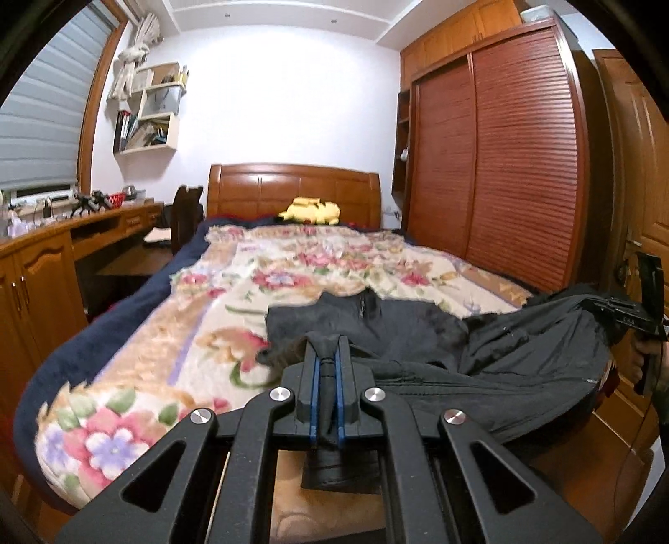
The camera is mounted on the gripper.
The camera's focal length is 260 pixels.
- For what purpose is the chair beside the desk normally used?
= Sitting.
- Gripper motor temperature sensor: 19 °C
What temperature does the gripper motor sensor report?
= The gripper motor sensor reports a temperature of 19 °C.
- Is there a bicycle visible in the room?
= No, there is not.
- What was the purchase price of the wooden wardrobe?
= The price of the wardrobe cannot be determined from the photo.
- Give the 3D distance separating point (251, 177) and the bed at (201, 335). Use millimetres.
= 1657
